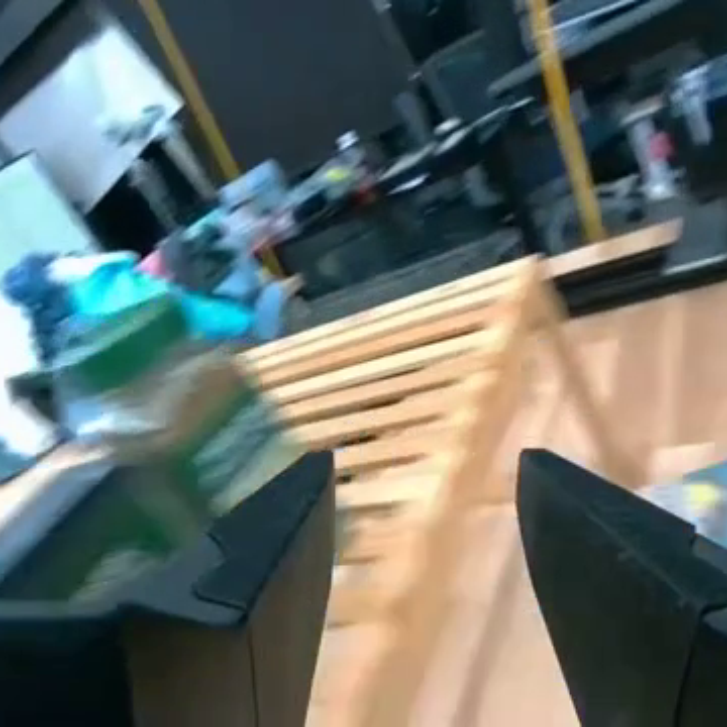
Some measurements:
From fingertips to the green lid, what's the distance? Around 12.7 centimeters to the green lid.
